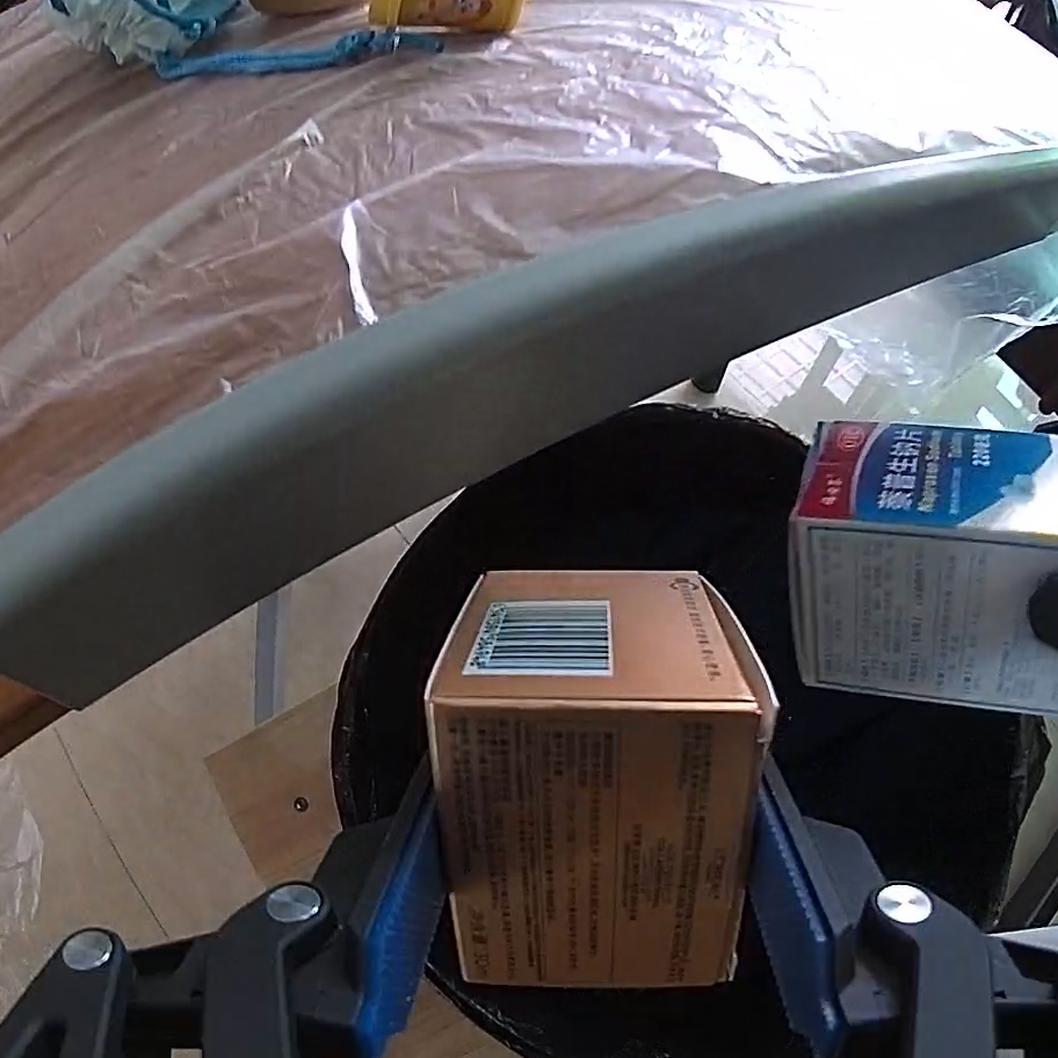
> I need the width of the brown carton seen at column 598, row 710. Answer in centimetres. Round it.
4 cm
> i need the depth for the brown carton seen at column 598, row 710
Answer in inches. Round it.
4 in
